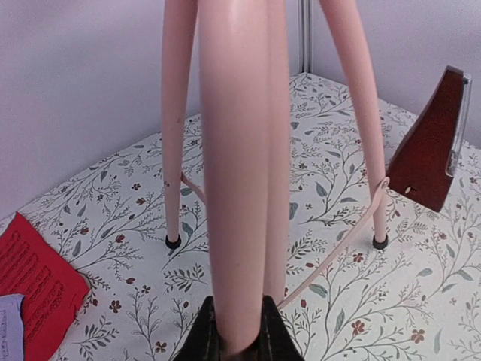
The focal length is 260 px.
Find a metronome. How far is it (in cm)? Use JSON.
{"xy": [423, 165], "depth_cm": 29.6}
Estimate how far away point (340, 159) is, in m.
0.418
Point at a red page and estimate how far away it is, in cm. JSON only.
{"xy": [34, 272], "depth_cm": 29.0}
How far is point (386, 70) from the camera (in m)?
0.563
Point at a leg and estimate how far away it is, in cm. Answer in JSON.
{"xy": [233, 25], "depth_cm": 4.2}
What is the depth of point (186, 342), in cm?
6.2
